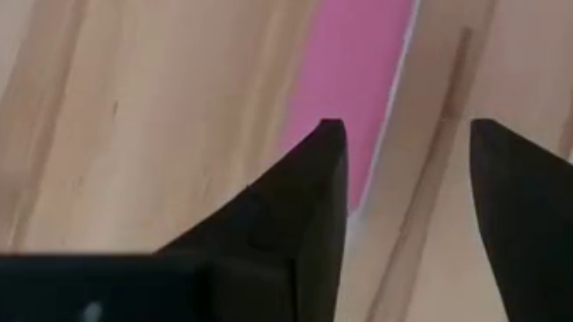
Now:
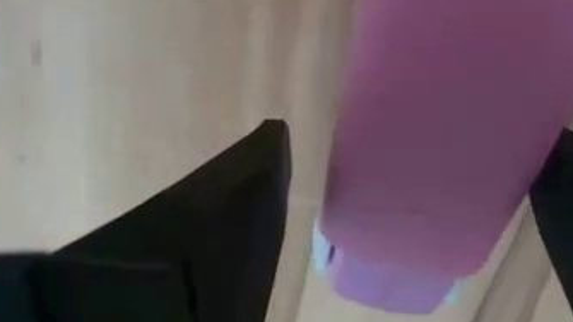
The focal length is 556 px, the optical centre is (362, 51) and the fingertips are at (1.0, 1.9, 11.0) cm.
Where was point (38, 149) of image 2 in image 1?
[95, 175]
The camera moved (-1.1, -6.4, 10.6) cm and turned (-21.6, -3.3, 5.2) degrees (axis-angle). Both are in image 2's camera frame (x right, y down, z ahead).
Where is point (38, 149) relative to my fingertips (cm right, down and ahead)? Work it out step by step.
In image 1: (95, 175)
Lens distortion: small
Corrected for the turn = (95, 175) rotated by (21.6, 3.3, -5.2) degrees = (141, -16)
Parallax in y = -16 - 149 = -165 px
Pixels from centre = -16 - 51 = -67 px
Depth = (focal length × move down - pixels from centre × move ahead) / parallax = (556 × (-6.4) - (-67) × 10.6) / (-165) = (-3558.4 - (-710.2)) / (-165) = -2848.2 / (-165) = 17.3 cm
Right of the camera = (x - centre x) × depth / focal length = (38 - 362) × 17.3 / 556 = -10.1 cm
Down from the camera = (y - centre y) × depth / focal length = (149 - 51) × 17.3 / 556 = 3.0 cm
From the fingertips = (right, down, depth) - fingertips = (-10.1, 3.0, 17.3) - (1.0, 1.9, 11.0) = (-11.1, 1.1, 6.3) cm
If I closed now, would that point be between the fingertips? no
